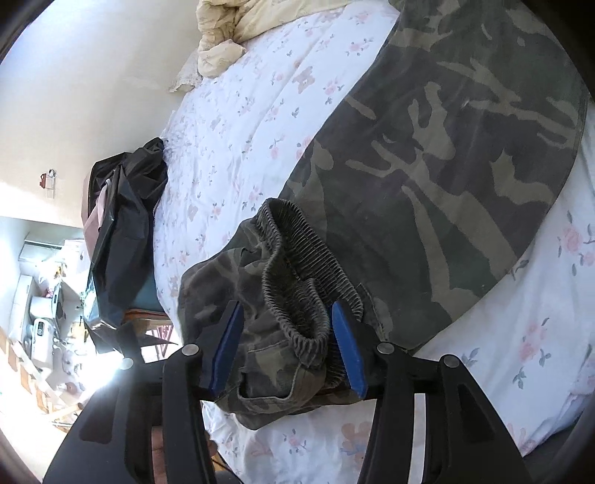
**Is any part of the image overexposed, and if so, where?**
Yes, there is a bright, overexposed area toward the lower left of the image.

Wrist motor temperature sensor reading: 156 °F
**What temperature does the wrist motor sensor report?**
156 °F

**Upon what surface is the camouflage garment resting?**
A white floral bed sheet

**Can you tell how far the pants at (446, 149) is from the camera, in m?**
About 0.160 m

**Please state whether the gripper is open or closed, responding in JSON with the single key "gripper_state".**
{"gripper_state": "open"}

